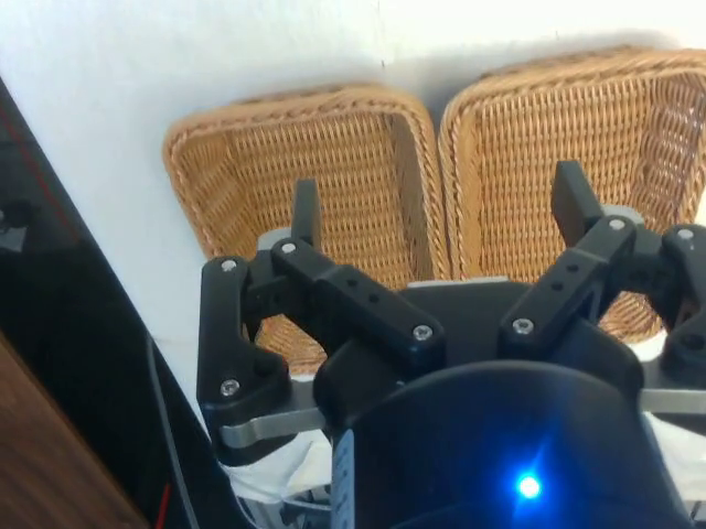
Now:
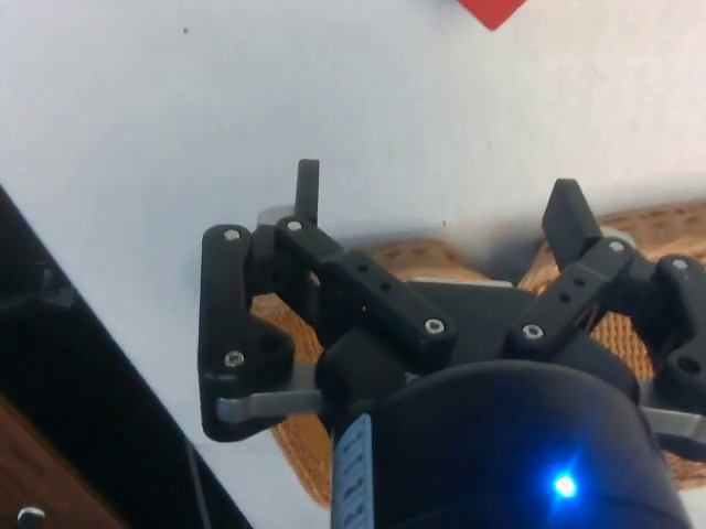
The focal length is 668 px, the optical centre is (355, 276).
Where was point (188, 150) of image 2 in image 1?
out of view
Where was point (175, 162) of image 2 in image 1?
out of view
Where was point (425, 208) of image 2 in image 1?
[366, 47]
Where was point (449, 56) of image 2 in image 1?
out of view
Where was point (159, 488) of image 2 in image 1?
[106, 421]
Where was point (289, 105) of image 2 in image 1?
out of view
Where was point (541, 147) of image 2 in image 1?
out of view
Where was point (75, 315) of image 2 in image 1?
[24, 259]
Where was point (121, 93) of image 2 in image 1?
out of view
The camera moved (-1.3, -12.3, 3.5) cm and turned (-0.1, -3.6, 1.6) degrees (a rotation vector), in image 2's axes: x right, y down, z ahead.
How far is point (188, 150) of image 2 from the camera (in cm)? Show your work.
In image 1: out of view, so can't triangulate
Depth ≈ 43.1 cm
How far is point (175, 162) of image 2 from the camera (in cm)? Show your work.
In image 1: out of view, so can't triangulate
Depth ≈ 43.9 cm
